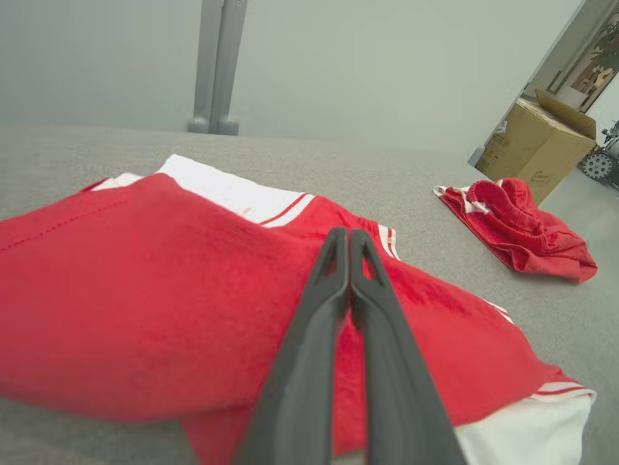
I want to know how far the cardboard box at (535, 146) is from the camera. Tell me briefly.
Depth: 921 mm.

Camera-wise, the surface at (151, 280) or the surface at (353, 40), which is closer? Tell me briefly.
The surface at (151, 280), by the look of it.

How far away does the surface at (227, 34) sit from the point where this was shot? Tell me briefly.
Its depth is about 520 mm.

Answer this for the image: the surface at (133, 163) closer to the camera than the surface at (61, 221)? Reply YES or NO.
NO.

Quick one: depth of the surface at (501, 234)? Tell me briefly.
Depth: 327 mm.

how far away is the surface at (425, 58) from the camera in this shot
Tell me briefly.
693 mm from the camera.

